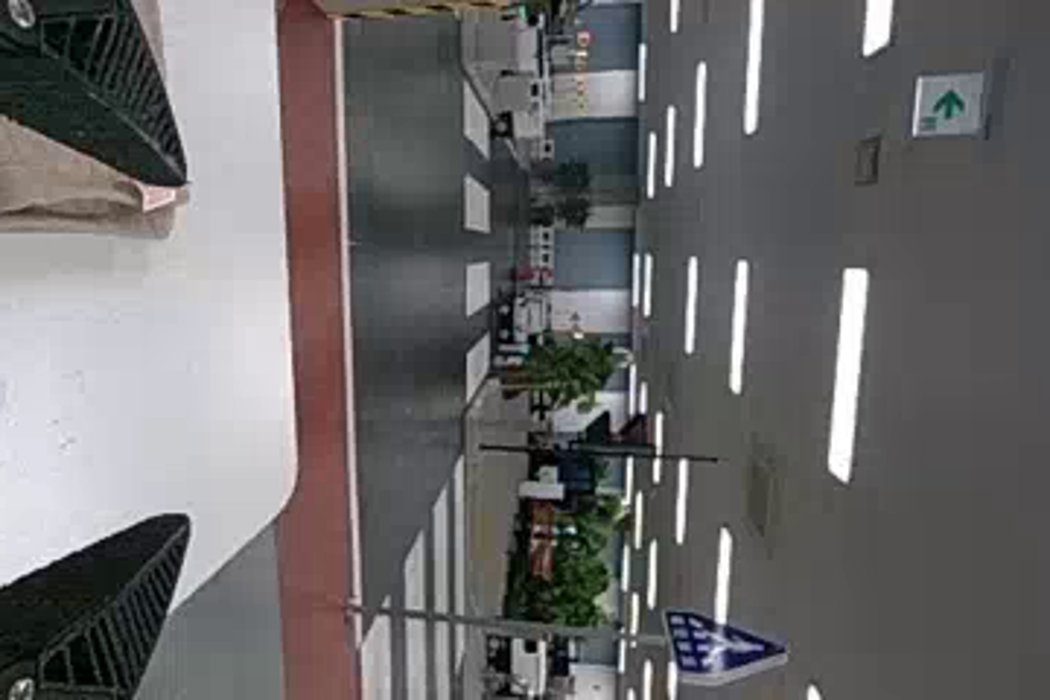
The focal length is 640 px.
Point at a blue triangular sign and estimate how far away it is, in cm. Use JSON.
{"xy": [721, 651], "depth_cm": 272.5}
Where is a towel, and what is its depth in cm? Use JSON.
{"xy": [1, 182], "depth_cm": 24.3}
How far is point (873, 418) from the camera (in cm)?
343.1
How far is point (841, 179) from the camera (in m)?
3.893
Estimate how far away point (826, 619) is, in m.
4.003
